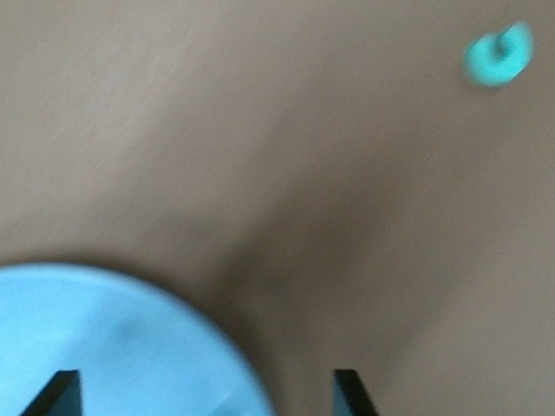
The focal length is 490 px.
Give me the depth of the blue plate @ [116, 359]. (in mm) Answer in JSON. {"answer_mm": 215}
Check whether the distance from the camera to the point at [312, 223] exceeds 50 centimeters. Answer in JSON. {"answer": false}
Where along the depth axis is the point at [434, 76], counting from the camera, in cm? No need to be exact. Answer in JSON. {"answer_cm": 22}
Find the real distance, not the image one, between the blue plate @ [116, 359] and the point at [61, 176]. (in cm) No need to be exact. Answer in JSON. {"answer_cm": 9}
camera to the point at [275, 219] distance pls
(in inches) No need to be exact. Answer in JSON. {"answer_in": 9}
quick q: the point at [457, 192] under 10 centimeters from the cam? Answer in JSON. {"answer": false}
